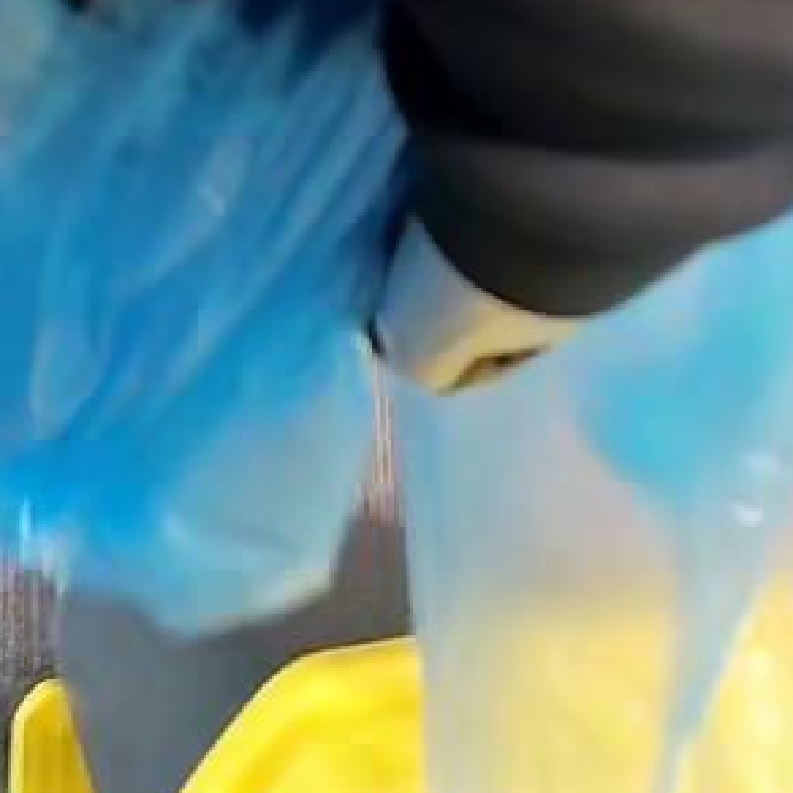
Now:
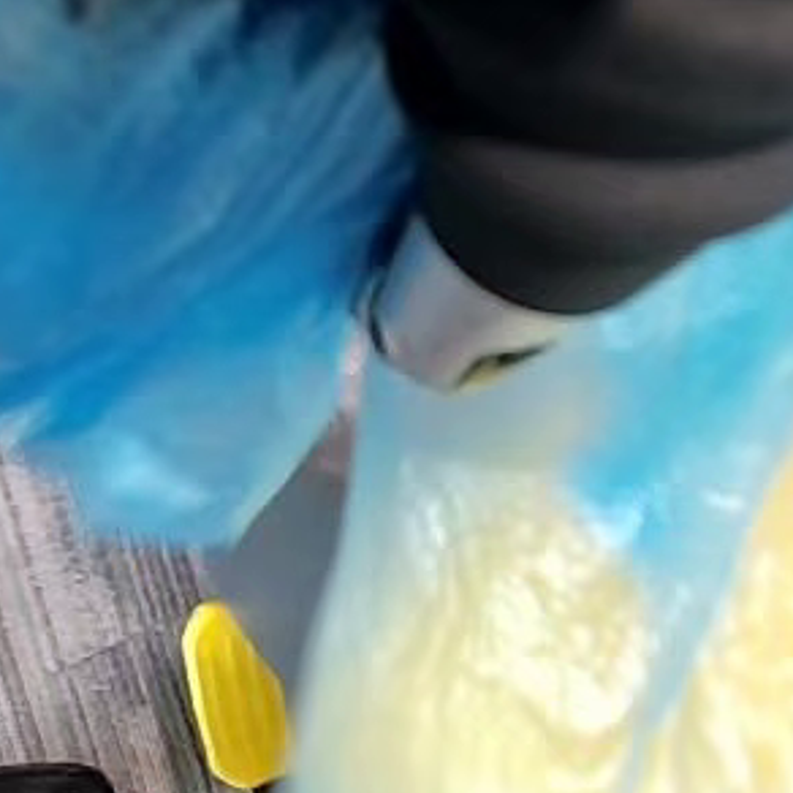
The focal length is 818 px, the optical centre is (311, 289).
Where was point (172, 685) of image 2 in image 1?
[1, 744]
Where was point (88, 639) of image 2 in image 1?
out of view
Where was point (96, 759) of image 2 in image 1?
out of view
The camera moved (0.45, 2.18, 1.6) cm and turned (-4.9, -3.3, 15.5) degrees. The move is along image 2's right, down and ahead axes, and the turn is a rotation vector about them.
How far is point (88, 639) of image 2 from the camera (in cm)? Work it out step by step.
Match in image 1: out of view, so can't triangulate
Depth ≈ 59.8 cm
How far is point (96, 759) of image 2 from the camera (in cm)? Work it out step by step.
Match in image 1: out of view, so can't triangulate
Depth ≈ 59.1 cm
